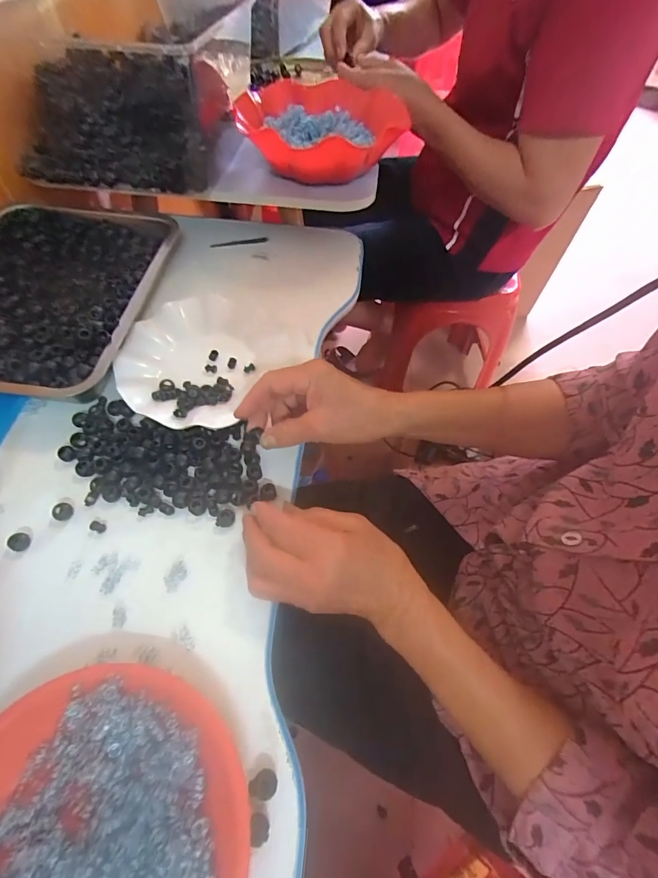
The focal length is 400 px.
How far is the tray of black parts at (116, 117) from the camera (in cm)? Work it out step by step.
Edges: (22, 157), (211, 156)
Real size ~ 23.3 cm
Size in pixels = sqrt((211 - 22)**2 + (157 - 156)**2) = 189 px
Distance from the camera = focal length * real size / size in pixels = 400 * 23.3 / 189 = 49.3 cm
